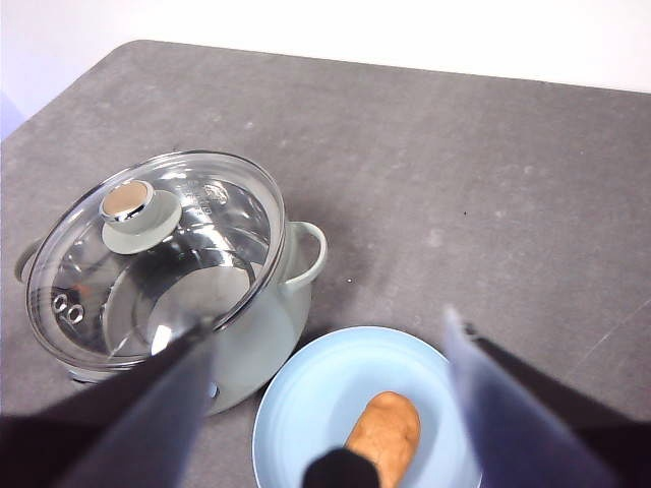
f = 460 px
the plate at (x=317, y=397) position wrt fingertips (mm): left by 14, down by 225, forward by 241
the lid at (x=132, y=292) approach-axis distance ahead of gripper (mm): 335
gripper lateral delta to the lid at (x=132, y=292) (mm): left by 219
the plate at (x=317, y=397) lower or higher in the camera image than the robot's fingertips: lower
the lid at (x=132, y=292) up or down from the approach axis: down
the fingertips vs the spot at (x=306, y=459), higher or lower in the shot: higher
